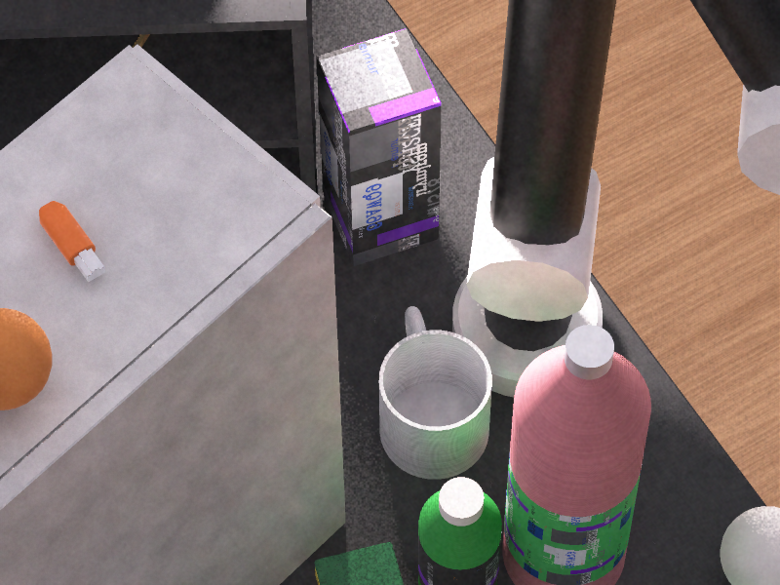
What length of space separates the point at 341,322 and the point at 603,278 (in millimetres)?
822

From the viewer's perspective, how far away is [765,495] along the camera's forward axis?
2691 millimetres

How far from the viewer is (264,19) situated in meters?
1.80

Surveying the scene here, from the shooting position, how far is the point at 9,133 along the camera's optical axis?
193.0 cm

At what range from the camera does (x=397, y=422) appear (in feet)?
6.27

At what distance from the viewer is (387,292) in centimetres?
204.5

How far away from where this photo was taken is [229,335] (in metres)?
1.57

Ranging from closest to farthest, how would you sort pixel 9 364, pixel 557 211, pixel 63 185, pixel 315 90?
pixel 9 364
pixel 63 185
pixel 557 211
pixel 315 90

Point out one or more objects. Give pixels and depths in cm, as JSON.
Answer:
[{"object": "plug", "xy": [70, 239], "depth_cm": 155.4}]

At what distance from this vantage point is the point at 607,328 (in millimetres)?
2029

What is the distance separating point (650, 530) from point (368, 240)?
11.95 inches

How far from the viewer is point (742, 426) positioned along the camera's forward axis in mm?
2729

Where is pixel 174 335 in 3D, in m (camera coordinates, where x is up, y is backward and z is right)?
(-0.025, -1.537, -0.122)

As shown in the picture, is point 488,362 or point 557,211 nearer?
point 557,211

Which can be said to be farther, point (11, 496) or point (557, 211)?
point (557, 211)

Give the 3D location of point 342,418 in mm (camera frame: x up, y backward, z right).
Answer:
(-93, -1993, -35)

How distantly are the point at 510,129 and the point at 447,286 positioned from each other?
0.32m

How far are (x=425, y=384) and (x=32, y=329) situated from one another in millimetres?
563
